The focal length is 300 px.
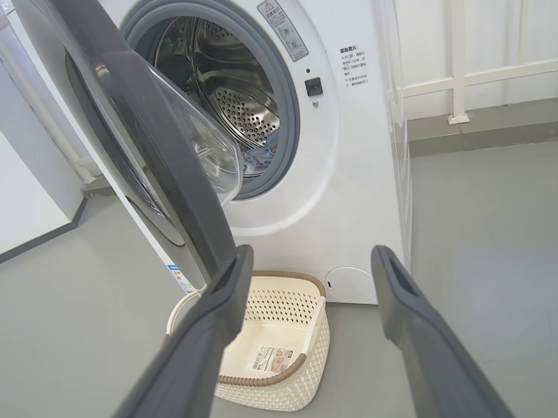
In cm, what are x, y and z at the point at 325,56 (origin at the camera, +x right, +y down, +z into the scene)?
(6.0, -19.6, 37.5)

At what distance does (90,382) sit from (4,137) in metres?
1.340

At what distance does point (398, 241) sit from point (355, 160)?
0.163 m

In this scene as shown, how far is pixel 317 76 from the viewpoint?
0.396 meters

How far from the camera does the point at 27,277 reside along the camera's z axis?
4.332 feet

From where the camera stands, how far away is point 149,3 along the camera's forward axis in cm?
41.8

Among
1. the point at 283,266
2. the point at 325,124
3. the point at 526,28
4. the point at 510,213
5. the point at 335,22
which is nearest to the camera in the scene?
the point at 335,22

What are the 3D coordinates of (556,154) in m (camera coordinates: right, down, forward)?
(0.887, -0.174, 0.862)

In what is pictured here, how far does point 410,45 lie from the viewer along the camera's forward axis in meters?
1.016

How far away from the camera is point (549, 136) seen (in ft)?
3.050

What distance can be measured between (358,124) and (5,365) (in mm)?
1123

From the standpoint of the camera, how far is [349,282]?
1.891ft

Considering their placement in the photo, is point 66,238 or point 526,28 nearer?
point 526,28

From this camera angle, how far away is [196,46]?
73.2cm

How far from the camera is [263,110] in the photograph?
78.0 centimetres

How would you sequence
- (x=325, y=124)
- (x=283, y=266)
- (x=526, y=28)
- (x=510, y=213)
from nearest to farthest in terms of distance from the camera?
(x=325, y=124), (x=283, y=266), (x=510, y=213), (x=526, y=28)

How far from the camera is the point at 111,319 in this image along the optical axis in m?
0.870

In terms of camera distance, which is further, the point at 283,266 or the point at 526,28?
the point at 526,28

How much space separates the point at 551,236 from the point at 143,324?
101.4 cm

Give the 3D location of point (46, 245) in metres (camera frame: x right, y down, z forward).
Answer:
(-1.197, 0.188, 1.600)

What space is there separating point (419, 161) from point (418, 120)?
19.1cm

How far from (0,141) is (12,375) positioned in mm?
1150

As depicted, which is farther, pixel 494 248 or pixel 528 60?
pixel 528 60
